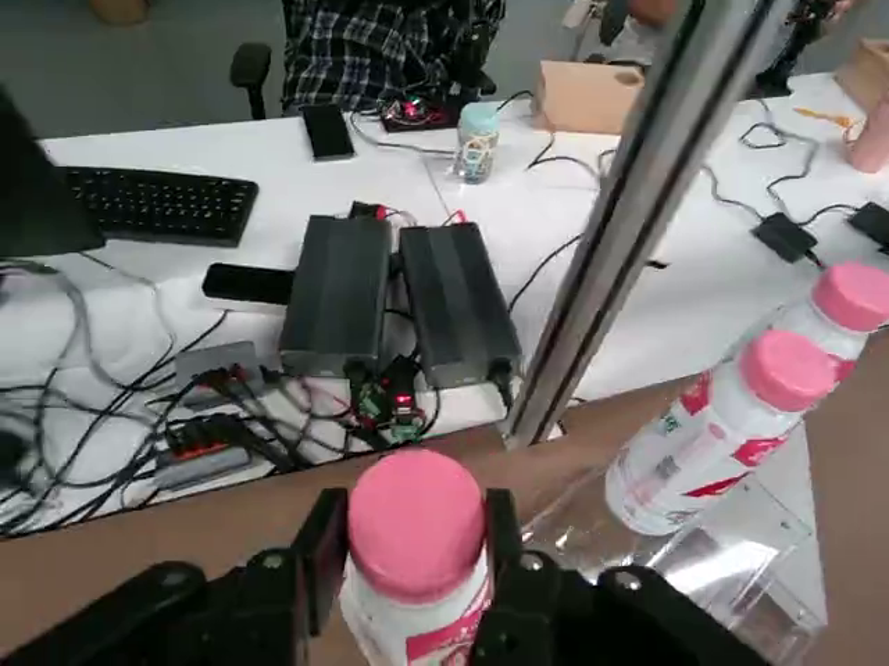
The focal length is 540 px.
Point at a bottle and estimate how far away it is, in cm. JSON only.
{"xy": [674, 471], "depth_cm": 38.2}
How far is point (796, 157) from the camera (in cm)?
108.6
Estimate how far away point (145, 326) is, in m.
0.711
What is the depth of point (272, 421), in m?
0.635
